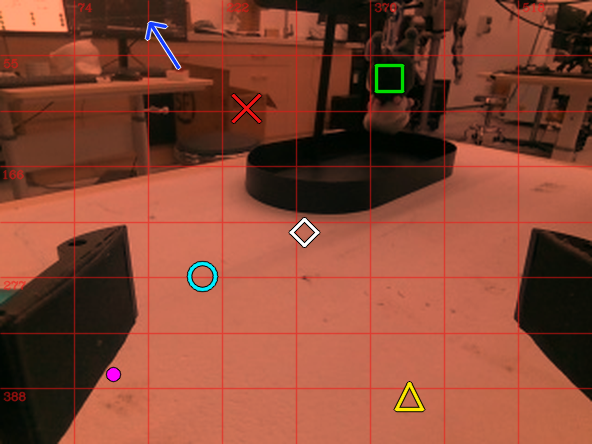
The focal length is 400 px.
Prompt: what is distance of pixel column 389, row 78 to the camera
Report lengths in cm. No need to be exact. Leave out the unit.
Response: 50

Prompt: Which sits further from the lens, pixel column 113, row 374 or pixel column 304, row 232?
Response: pixel column 304, row 232

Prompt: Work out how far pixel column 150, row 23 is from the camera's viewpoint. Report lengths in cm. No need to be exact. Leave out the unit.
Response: 180

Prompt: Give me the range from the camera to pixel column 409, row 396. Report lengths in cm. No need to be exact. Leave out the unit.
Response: 17

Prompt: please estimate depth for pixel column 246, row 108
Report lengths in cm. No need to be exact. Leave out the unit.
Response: 222

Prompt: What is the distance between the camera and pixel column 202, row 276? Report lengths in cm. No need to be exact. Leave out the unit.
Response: 26

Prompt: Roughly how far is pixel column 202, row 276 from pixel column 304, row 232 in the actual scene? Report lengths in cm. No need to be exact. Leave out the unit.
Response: 10

